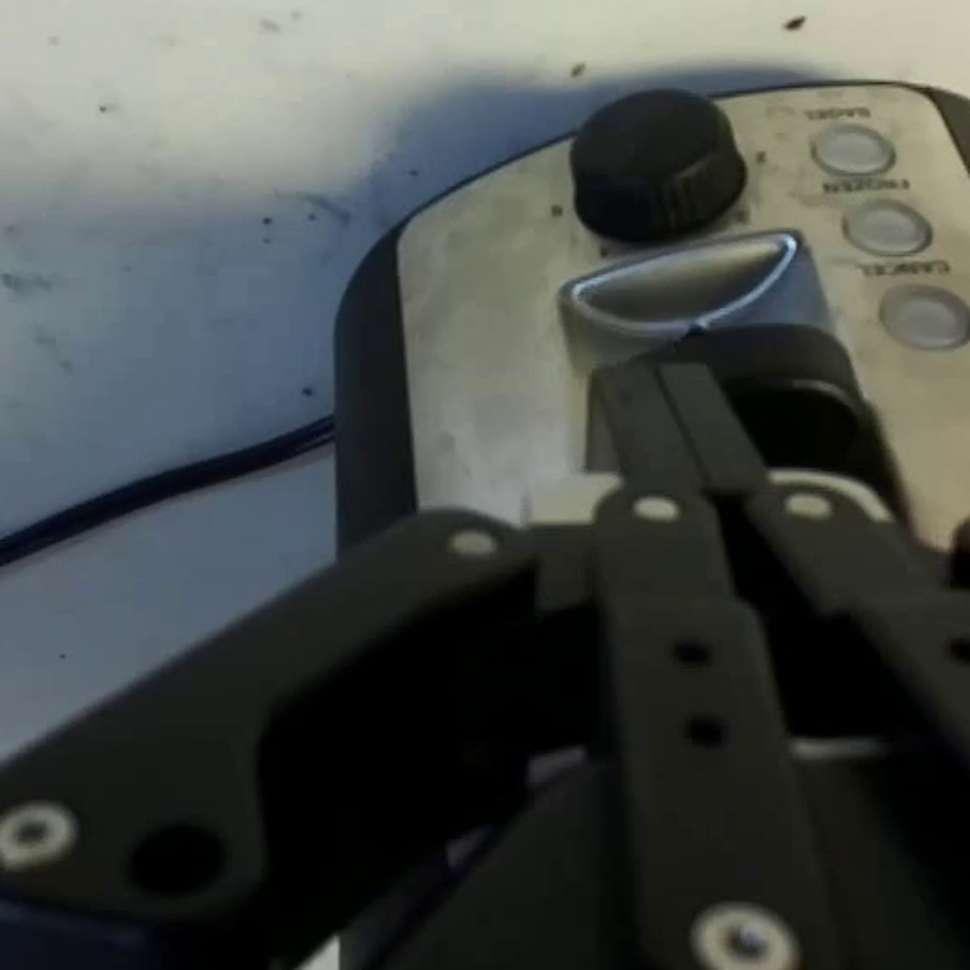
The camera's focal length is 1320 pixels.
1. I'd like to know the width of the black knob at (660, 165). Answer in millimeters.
About 27 mm.
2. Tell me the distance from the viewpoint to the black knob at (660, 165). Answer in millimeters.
211 mm, roughly.
